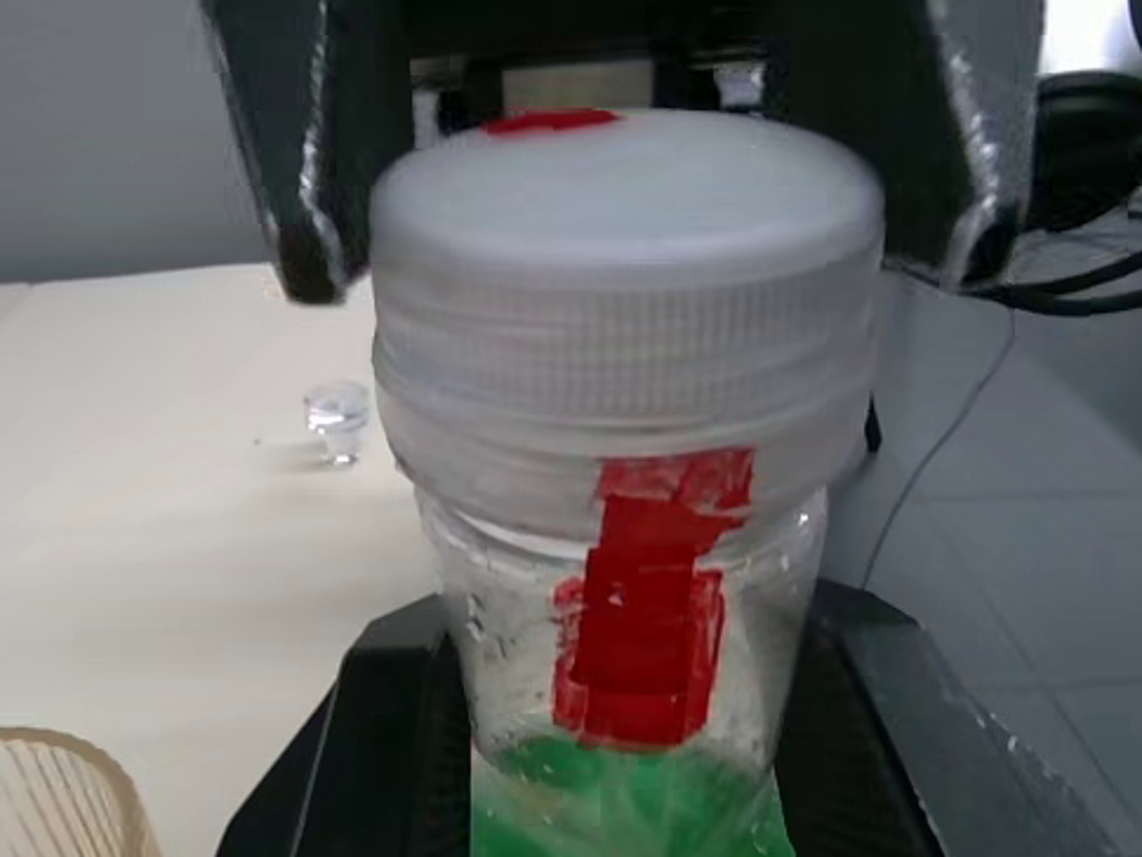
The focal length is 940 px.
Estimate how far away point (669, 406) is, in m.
0.054
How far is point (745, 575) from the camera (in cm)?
6.5
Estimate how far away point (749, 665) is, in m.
0.071
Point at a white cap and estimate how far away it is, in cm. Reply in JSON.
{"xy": [648, 330], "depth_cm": 5.2}
